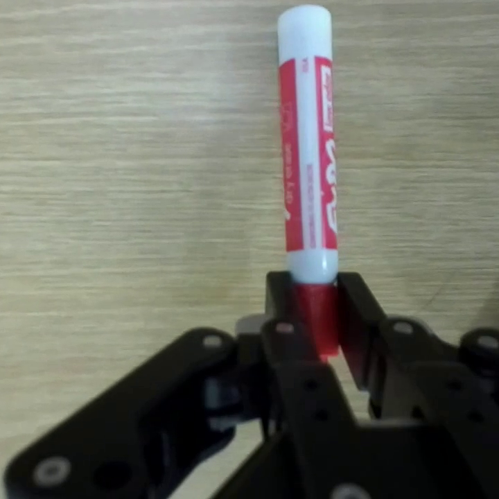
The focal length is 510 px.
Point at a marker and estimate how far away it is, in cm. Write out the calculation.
Pixel: (303, 21)
Edge pixels: (283, 182), (335, 180)
Span in pixels = √((335 - 283)² + (182 - 180)²) = 52 px
Physical span ≈ 1.7 cm
Distance = focal length × physical span / span in pixels = 510 × 1.7 / 52 = 16.7 cm
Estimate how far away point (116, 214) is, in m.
0.193
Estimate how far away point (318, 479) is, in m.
0.072
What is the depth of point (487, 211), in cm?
19.1
